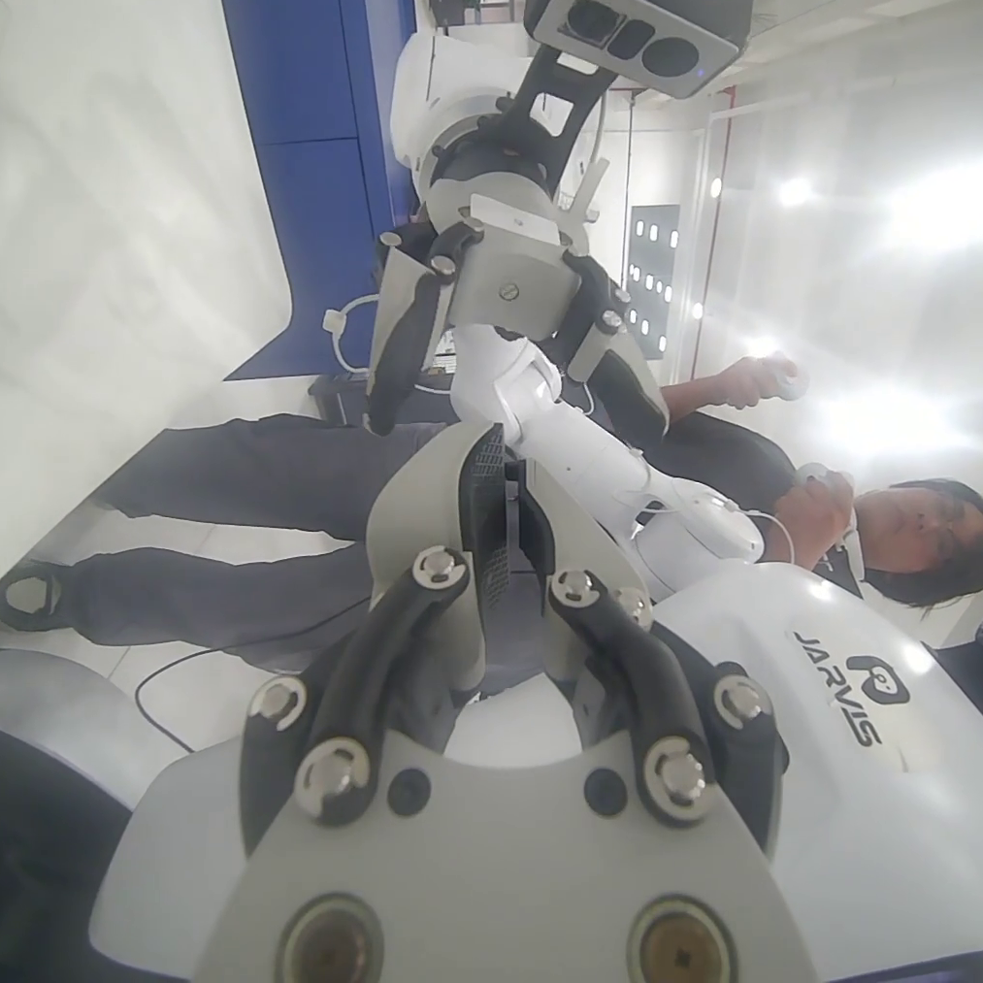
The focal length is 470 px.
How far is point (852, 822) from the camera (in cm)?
21.3
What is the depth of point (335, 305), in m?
0.674
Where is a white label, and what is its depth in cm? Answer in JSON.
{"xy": [484, 209], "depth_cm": 18.9}
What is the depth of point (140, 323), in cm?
33.9
